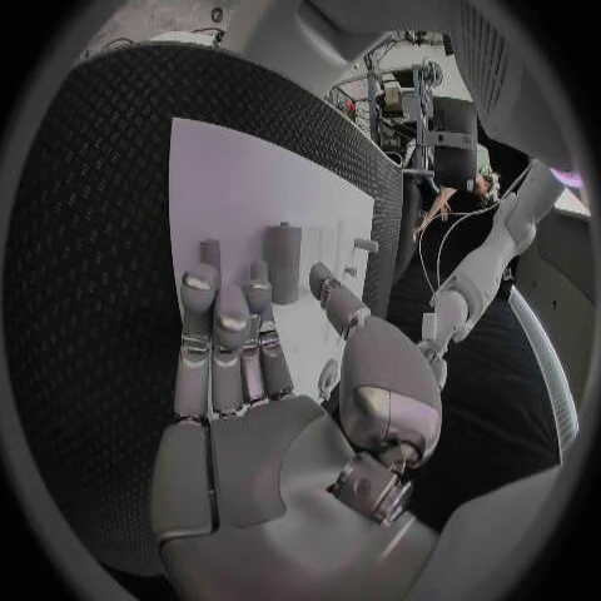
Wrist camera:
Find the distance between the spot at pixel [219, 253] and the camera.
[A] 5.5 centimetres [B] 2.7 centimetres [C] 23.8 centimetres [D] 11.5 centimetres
D
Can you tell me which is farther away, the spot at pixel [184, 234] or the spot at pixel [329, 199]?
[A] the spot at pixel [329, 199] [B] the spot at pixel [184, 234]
A
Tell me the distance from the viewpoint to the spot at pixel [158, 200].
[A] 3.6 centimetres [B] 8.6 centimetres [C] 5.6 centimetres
B
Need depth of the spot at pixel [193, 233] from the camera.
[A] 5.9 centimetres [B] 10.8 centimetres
B
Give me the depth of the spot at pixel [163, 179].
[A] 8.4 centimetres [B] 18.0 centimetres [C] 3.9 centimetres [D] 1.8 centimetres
A
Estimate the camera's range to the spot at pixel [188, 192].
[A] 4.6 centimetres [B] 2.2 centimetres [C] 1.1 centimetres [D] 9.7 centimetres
D
